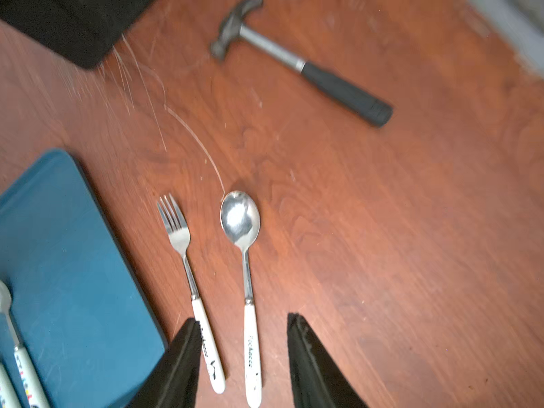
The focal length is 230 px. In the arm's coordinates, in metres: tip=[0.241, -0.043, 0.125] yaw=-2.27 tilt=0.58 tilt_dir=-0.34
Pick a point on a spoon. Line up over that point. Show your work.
Spoon: at (240, 216)
Where the gripper would land: (278, 272)
Error right in the image ≈ -0.031 m
Error up in the image ≈ 0.047 m
Image right, in the arm's axes = (cos(yaw), sin(yaw)) = (cos(-2.27), sin(-2.27)) = (-0.644, -0.765)
Image up, in the arm's axes = (-sin(yaw), cos(yaw)) = (0.765, -0.644)
Move = error right × image right + error up × image up = -0.031 × (-0.644, -0.765) + 0.047 × (0.765, -0.644) = (0.056, -0.007) m
Target = tip + move = (0.241, -0.043) + (0.056, -0.007) = (0.297, -0.050) m
Length of the move = √(0.056² + (-0.007)²) = 0.056 m
Lined up before moving (within 0.02 m)? 0.056 ≥ 0.02, so no
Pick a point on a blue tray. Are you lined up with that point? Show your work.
Blue tray: at (40, 240)
Where the gripper would land: (278, 272)
Error right in the image ≈ -0.282 m
Error up in the image ≈ 0.018 m
Image right, in the arm's axes = (cos(yaw), sin(yaw)) = (cos(-2.27), sin(-2.27)) = (-0.644, -0.765)
Image up, in the arm's axes = (-sin(yaw), cos(yaw)) = (0.765, -0.644)
Move = error right × image right + error up × image up = -0.282 × (-0.644, -0.765) + 0.018 × (0.765, -0.644) = (0.195, 0.204) m
Target = tip + move = (0.241, -0.043) + (0.195, 0.204) = (0.436, 0.161) m
Length of the move = √(0.195² + 0.204²) = 0.282 m
Lined up (within 0.02 m)? 0.282 ≥ 0.02, so no
